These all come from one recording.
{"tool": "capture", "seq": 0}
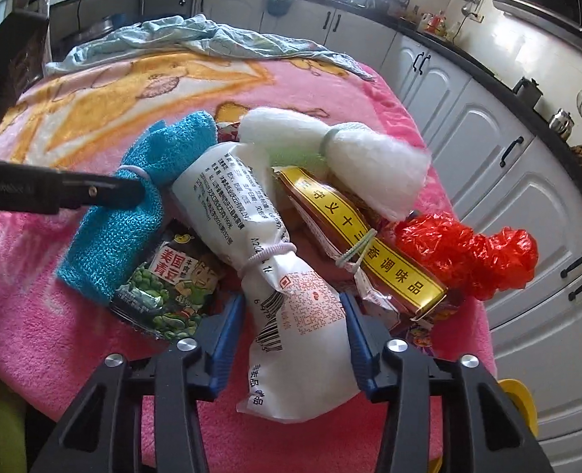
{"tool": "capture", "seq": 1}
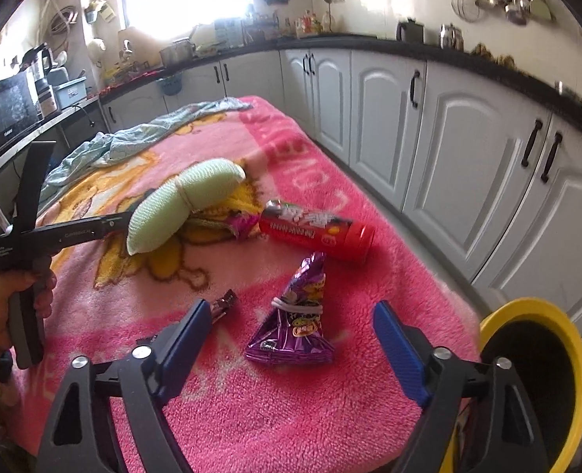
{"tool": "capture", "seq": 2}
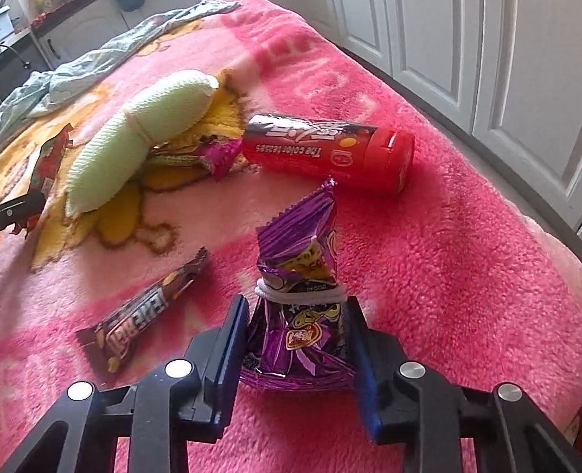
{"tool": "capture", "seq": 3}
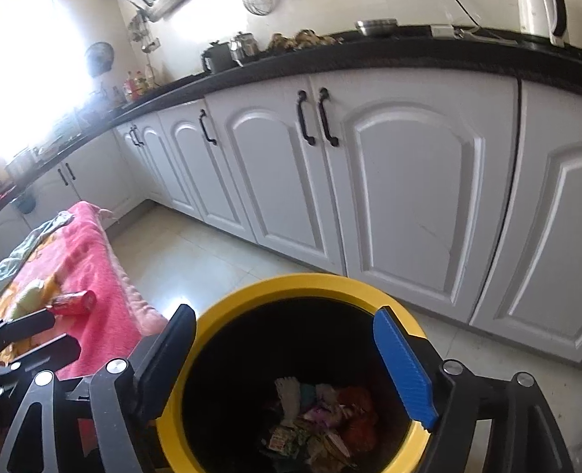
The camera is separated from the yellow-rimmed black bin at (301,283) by 0.320 m.
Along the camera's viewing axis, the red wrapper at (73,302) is 0.271 m out.
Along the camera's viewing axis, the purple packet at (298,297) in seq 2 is 0.106 m out.
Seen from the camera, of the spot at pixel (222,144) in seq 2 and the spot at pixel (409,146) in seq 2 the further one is the spot at pixel (222,144) in seq 2.
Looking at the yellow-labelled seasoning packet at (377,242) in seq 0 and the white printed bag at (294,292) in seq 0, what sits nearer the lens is the white printed bag.
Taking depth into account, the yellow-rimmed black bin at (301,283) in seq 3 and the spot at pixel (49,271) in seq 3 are 0.504 m apart.
